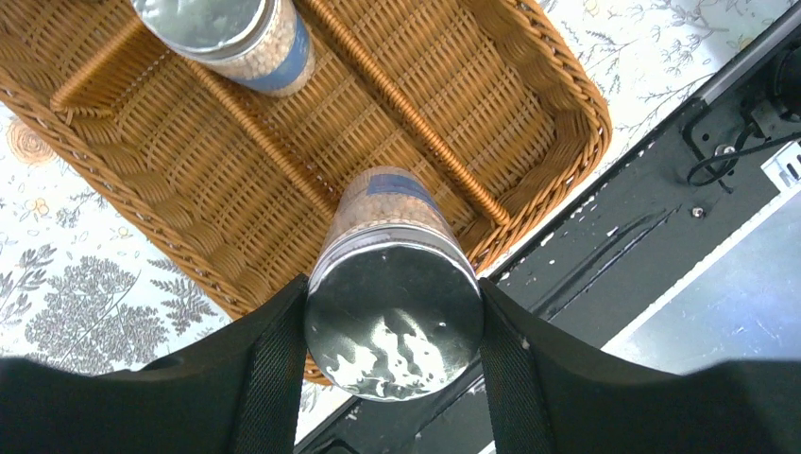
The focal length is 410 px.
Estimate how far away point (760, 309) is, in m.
0.384
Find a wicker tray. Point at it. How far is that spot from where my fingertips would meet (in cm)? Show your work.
Where the fingertips would meet: pixel (396, 282), depth ≈ 14.9 cm
Wicker tray: pixel (449, 94), depth ≈ 32.0 cm
Ahead = object depth - fingertip depth = 32.0 - 14.9 = 17.1 cm
Right of the fingertips ≈ 3.9 cm
Down from the fingertips ≈ -12.7 cm
Total distance = sqrt(ahead^2 + right^2 + down^2) = sqrt(17.1^2 + 3.9^2 + (-12.7)^2) = 21.7 cm
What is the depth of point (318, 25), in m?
0.303
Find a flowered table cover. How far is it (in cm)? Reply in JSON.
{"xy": [104, 307], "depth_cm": 34.5}
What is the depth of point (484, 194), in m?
0.281
